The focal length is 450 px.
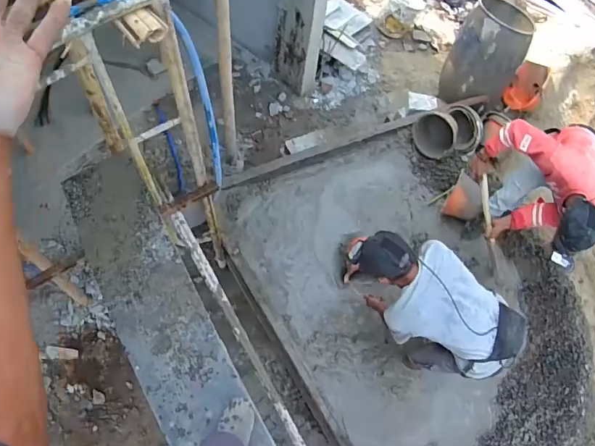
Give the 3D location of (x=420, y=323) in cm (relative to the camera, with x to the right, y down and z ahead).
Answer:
(45.3, 35.4, 154.7)

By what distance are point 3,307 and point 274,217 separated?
214.6cm

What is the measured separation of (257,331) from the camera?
225.0cm

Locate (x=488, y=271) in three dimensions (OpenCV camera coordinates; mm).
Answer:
(1046, 244, 2252)

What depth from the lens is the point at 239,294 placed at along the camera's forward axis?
2.326m

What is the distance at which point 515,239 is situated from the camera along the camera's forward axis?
91.37 inches

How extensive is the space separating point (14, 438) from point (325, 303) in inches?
80.19

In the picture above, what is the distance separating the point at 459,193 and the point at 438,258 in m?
0.821

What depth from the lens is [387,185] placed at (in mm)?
2520

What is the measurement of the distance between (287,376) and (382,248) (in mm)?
1046

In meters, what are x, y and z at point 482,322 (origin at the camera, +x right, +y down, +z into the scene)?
(0.703, 0.356, 1.545)

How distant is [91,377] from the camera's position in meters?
2.125

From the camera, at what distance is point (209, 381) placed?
1334mm

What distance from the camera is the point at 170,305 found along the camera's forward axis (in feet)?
4.676

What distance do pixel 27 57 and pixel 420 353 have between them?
192.8cm

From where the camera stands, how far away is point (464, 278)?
160.5cm

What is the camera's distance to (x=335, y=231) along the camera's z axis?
2.421 meters

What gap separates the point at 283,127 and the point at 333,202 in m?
0.716
